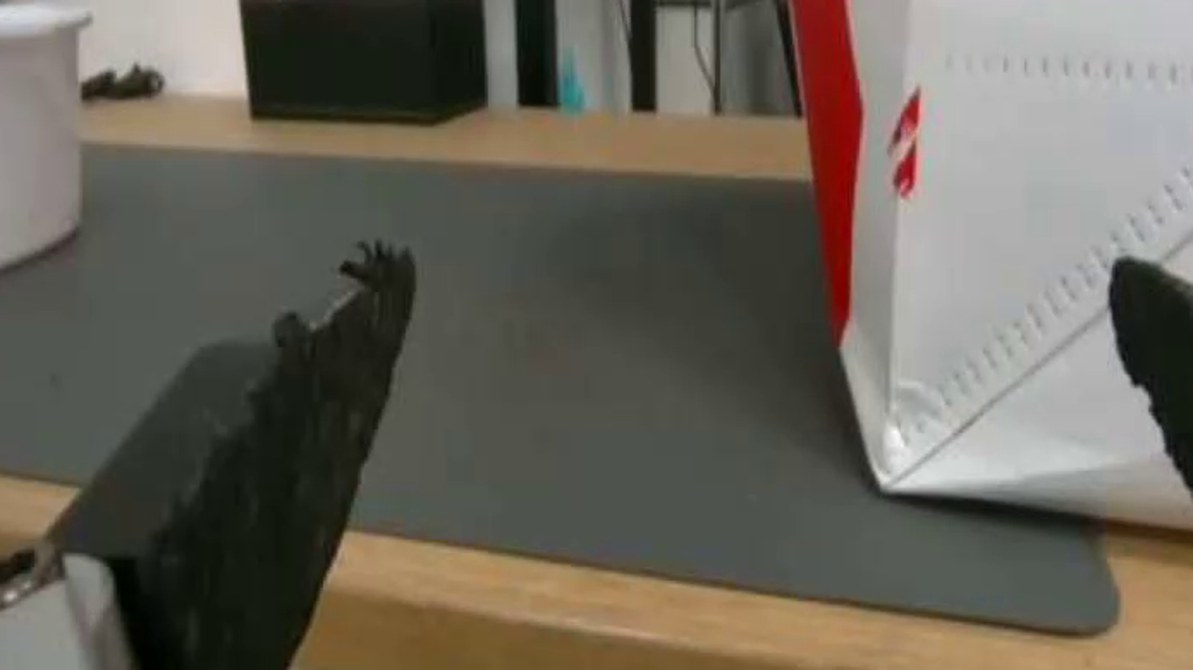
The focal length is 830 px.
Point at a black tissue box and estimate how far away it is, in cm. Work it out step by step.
Location: (370, 52)
Edge pixels: (246, 54), (483, 54)
Size in the image = 483 − 246 = 237 px
Actual size ≈ 22.4 cm
Depth = focal length × actual size ÷ size in the image = 830 × 22.4 ÷ 237 = 78.4 cm
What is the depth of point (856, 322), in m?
0.278
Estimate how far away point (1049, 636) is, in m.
0.230
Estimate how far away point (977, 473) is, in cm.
25.9
